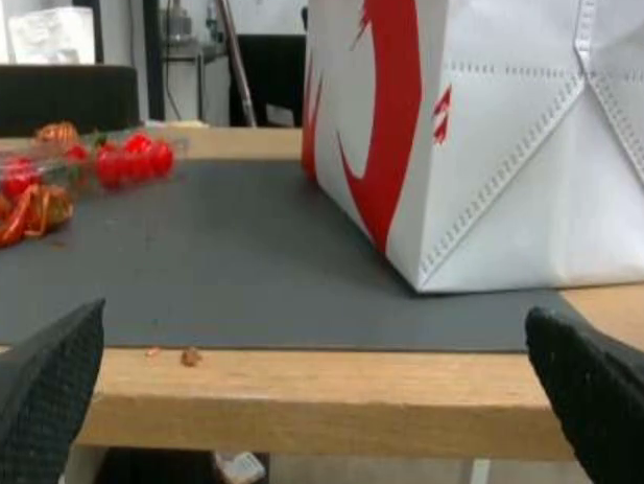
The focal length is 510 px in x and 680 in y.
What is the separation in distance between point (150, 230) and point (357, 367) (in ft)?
0.741

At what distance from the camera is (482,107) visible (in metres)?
0.284

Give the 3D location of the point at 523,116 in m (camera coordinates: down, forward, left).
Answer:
(-0.051, 0.291, -0.109)

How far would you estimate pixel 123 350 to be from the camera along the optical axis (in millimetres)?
244

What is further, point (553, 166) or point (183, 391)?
point (553, 166)

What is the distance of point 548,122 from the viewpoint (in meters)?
0.296

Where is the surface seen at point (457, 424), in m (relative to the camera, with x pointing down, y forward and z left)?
(0.058, 0.217, -0.057)

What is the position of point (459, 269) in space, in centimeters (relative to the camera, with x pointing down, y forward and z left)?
(1.2, 30.4, -8.0)

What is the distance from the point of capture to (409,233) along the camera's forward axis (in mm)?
307

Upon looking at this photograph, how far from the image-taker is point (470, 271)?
12.04 inches

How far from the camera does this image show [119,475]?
51.04 inches

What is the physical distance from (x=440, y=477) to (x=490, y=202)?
53.10 inches

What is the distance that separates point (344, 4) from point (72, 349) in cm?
34.0

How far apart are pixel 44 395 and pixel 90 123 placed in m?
0.749

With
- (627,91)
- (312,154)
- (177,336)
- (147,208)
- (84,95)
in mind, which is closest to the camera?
(177,336)

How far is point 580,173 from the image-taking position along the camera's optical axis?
0.308m

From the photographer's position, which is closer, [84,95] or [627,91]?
[627,91]

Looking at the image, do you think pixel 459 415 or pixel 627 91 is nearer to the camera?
pixel 459 415

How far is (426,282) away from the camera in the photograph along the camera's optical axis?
0.986 feet

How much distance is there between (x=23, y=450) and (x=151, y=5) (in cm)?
139.9

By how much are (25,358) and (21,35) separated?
2.745ft

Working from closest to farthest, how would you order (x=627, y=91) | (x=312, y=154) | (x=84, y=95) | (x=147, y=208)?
(x=627, y=91), (x=147, y=208), (x=312, y=154), (x=84, y=95)

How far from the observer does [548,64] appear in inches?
11.33
